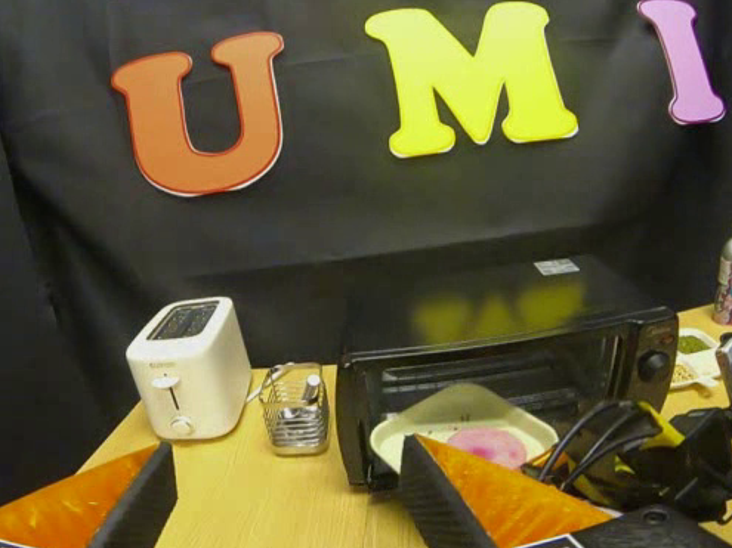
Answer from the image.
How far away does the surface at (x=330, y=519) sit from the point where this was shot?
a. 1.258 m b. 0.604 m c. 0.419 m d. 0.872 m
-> c.
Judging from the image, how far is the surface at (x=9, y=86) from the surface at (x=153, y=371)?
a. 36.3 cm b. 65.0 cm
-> b.
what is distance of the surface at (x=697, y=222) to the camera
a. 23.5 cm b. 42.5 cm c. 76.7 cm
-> c.
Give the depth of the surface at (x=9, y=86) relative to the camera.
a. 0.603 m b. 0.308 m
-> a.
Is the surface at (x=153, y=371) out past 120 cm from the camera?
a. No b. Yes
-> a.
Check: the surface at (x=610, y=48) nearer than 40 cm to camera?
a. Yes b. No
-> b.
